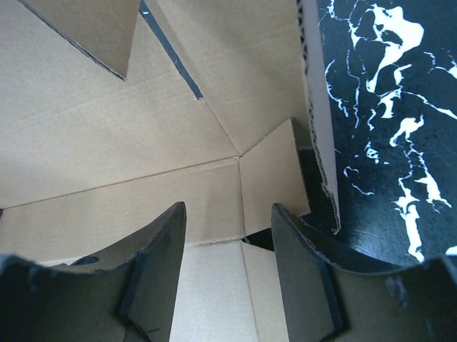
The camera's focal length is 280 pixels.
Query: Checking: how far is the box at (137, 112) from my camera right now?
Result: 15.8 centimetres
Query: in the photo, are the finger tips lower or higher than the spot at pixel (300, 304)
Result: higher
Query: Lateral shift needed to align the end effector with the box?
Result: left by 5.1 centimetres
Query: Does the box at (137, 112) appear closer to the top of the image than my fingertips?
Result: yes
